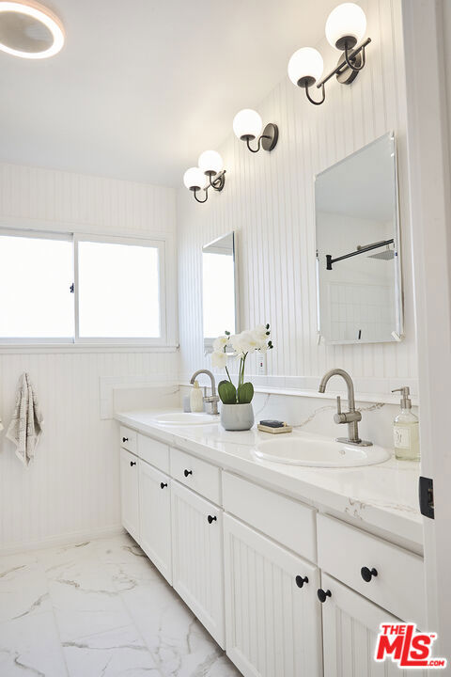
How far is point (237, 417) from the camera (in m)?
1.975
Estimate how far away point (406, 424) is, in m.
1.311
